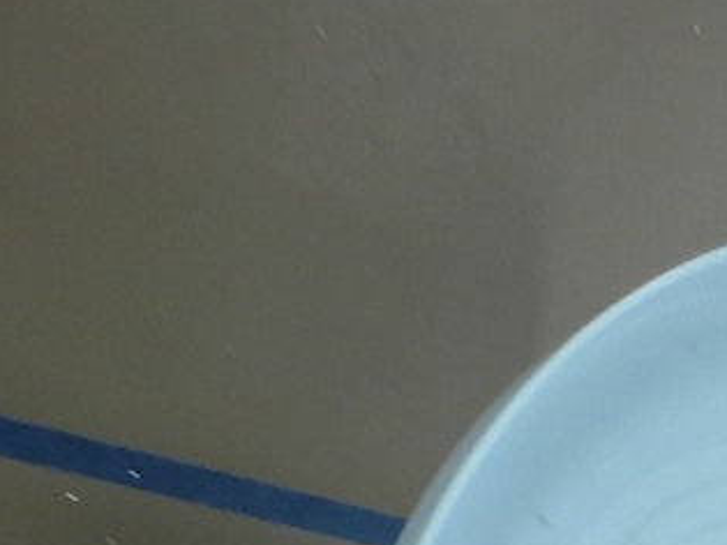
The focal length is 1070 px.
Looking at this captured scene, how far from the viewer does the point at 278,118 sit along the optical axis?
0.312 m

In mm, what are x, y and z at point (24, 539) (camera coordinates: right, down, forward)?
(-88, 70, 272)

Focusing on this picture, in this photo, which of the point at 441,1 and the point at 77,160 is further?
the point at 441,1

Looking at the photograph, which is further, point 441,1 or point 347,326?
point 441,1

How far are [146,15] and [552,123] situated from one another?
0.444ft

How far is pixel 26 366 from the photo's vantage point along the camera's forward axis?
0.274 meters

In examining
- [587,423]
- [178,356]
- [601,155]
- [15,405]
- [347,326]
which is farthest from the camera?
[601,155]

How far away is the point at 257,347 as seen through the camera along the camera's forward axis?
0.996 feet

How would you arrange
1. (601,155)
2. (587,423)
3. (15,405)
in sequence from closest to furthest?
(587,423) < (15,405) < (601,155)

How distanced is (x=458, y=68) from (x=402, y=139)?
31 millimetres

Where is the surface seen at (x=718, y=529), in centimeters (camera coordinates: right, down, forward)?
(6.3, 4.6, 19.6)

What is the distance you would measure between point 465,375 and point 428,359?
1.4 cm

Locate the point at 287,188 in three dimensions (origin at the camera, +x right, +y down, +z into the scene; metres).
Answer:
(-0.022, -0.024, 0.312)

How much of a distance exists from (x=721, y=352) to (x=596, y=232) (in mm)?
166

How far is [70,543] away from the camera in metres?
0.277

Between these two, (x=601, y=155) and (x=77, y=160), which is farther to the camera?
(x=601, y=155)

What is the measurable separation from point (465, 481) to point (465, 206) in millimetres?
176

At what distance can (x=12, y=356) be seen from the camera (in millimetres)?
273

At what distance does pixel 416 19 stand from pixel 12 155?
131 mm

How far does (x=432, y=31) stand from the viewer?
337 millimetres

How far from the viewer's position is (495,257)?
0.341m

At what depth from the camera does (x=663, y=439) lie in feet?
0.628

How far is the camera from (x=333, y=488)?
0.311 m
